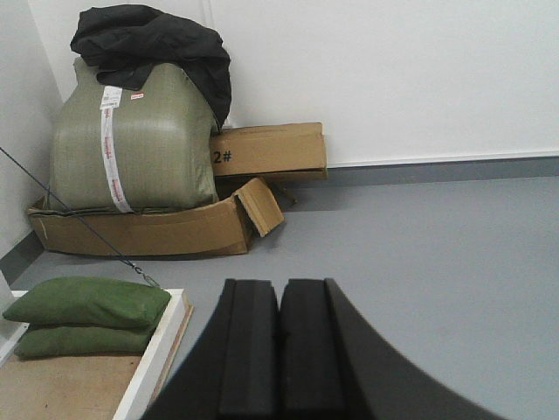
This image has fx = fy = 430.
black garment pixel: (157, 44)
white-edged board position in the image: (162, 350)
green sack (x, y): (131, 144)
